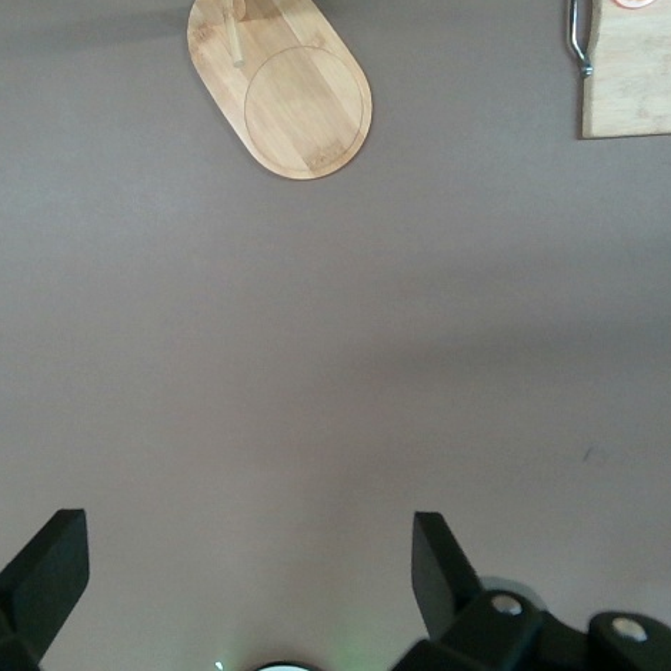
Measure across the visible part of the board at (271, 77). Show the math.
Real span ≈ 13.7 cm
Opposite edges: (221, 112), (336, 33)
Apparent span = √((336 - 221)² + (112 - 33)²) = 140 px
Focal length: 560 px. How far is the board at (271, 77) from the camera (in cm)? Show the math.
Distance from the camera = focal length × real span / apparent span = 560 × 13.7 / 140 = 54.8 cm
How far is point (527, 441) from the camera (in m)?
0.634
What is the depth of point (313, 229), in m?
0.589
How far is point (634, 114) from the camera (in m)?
0.549
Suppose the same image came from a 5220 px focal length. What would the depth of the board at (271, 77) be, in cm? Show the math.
Distance from the camera = focal length × real span / apparent span = 5220 × 13.7 / 140 = 510.8 cm
